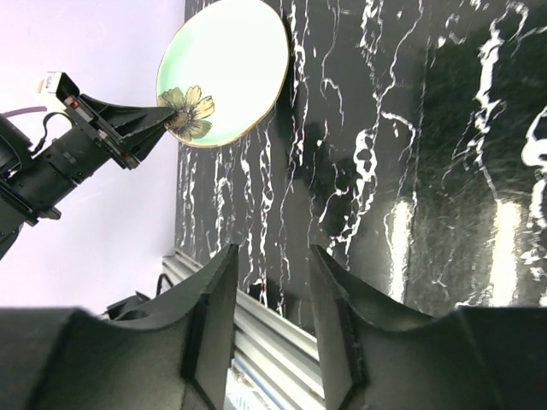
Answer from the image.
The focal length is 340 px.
Q1. Can you confirm the plate at (225, 63) lies to the right of the end effector? (Y/N)
A1. N

Q2. Forward gap along the tool axis between gripper tips and the plate at (225, 63)? In cm, please.
A2. 34.4 cm

